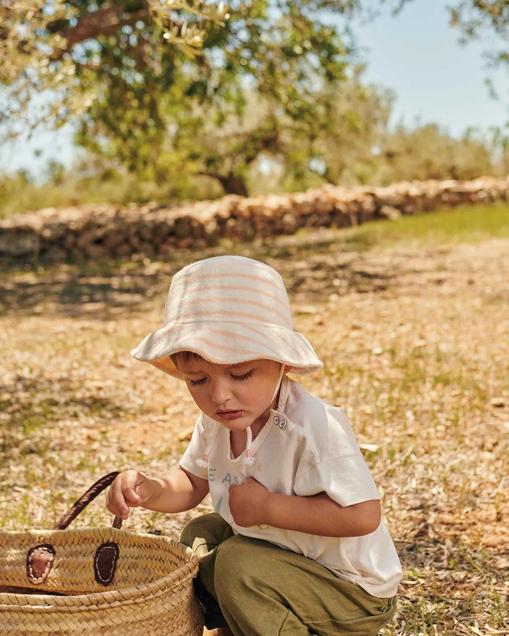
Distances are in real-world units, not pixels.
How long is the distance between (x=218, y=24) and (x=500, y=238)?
10.2 m

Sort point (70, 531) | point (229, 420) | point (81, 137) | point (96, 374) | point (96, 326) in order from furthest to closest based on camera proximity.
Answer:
point (81, 137)
point (96, 326)
point (96, 374)
point (70, 531)
point (229, 420)

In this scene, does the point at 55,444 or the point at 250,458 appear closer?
the point at 250,458

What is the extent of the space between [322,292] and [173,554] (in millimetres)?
6641

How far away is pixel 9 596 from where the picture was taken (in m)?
2.05

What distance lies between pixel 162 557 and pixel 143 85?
9155 mm

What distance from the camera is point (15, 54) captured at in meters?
5.83

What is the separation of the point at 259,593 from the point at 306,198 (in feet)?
47.3

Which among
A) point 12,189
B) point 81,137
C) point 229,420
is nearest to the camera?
point 229,420

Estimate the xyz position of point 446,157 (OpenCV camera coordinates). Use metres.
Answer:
(7.51, -6.26, 33.20)

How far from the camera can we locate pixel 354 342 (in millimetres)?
6462

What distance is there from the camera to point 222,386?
2.09m

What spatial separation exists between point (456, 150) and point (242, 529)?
109 feet

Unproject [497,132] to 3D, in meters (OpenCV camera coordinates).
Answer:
(7.21, -5.51, 25.31)

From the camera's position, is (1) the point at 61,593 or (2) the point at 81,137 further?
(2) the point at 81,137

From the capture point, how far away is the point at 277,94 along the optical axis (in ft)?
37.1

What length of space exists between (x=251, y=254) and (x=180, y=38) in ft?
26.7

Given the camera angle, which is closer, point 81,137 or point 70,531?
point 70,531

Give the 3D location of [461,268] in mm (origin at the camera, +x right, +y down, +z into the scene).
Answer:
(2535, -598, 10308)

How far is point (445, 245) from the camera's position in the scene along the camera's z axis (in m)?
12.7

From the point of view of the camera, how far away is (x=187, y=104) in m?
12.5

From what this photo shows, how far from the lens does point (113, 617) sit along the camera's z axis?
2.07 meters

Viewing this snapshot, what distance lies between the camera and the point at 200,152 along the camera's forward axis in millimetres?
19505
